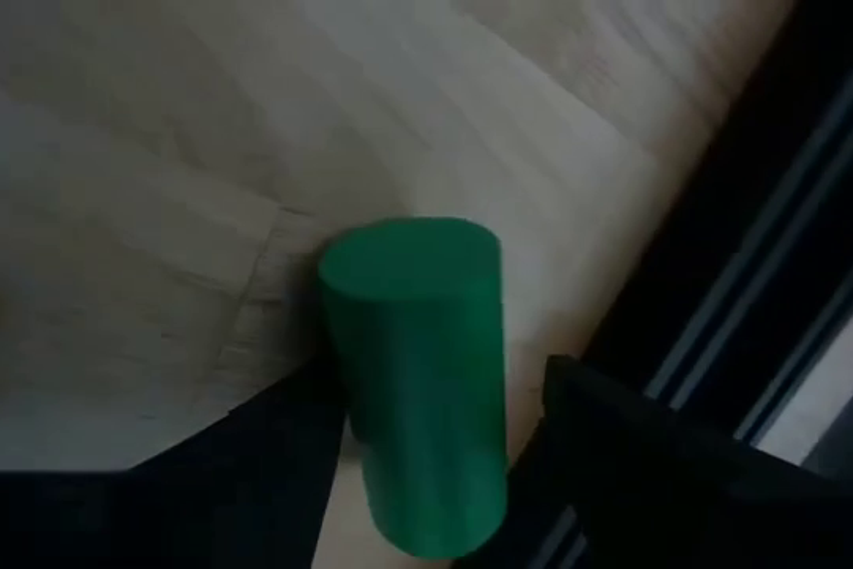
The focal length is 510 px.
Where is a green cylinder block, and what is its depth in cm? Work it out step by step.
Pixel: (411, 269)
Edges: (349, 390), (503, 385)
Apparent span = √((503 - 349)² + (390 - 385)²) = 154 px
True span ≈ 2.6 cm
Distance from the camera = focal length · true span / apparent span = 510 · 2.6 / 154 = 8.6 cm
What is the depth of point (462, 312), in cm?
7.6
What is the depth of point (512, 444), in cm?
13.3
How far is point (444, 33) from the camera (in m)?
0.08
